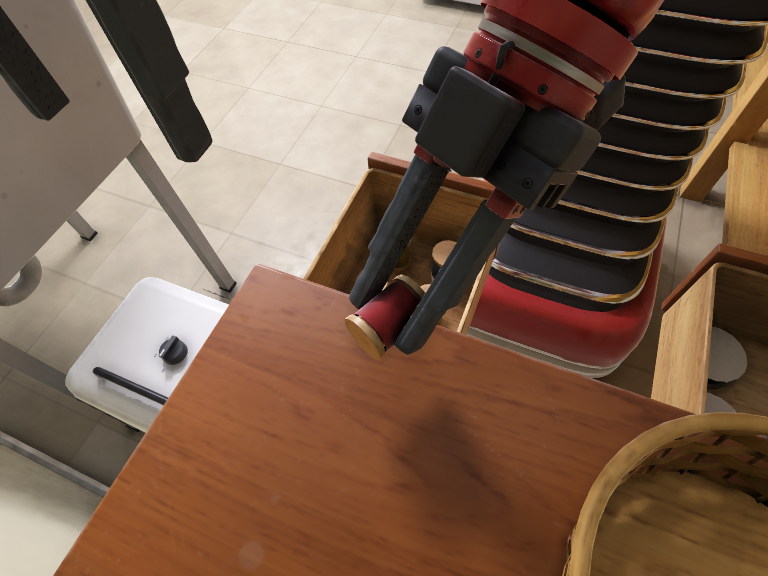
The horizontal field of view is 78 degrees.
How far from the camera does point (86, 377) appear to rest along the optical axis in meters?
0.69

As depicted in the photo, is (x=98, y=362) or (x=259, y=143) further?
(x=259, y=143)

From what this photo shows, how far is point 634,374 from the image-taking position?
113.8 centimetres

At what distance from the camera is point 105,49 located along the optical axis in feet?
6.36

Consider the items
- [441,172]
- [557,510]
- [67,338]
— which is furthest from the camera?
[67,338]

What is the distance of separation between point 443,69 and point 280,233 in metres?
1.24

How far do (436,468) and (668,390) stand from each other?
238 mm

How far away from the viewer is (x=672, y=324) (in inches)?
17.37

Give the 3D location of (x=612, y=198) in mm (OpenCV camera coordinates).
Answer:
(443, -174, 915)

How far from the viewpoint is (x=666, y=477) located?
0.28 m

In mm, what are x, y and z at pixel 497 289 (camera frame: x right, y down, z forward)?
(243, 3, 1011)

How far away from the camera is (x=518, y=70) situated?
189mm

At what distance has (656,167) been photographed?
869mm

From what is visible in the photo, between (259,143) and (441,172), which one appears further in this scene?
(259,143)

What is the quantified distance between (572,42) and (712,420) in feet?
0.60

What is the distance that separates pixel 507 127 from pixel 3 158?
2.442 feet

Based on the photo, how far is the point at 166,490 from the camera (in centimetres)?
29.1

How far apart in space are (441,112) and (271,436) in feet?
0.73

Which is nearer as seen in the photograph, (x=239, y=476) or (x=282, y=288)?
(x=239, y=476)

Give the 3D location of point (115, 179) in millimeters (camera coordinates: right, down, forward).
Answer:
(-885, -358, 1556)

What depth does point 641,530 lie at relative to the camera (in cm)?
26.5

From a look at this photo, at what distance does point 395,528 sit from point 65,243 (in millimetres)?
1533

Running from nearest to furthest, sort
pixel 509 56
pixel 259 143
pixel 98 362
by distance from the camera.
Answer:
pixel 509 56 → pixel 98 362 → pixel 259 143
